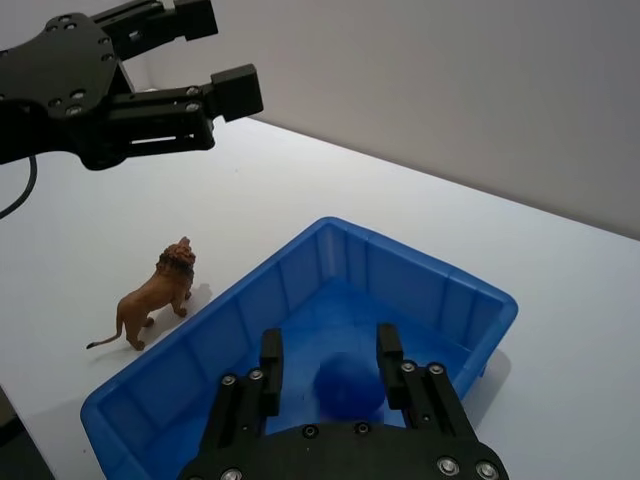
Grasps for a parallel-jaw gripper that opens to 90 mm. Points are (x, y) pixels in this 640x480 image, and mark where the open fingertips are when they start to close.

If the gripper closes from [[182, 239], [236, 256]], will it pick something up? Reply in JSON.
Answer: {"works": false, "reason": "misses"}

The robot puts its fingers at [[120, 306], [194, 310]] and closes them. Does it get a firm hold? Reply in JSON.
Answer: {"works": true}

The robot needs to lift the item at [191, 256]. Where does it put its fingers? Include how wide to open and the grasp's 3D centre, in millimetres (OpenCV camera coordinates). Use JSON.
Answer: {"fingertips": [[141, 280], [188, 305]], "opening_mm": 63, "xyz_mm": [-138, 47, 354]}

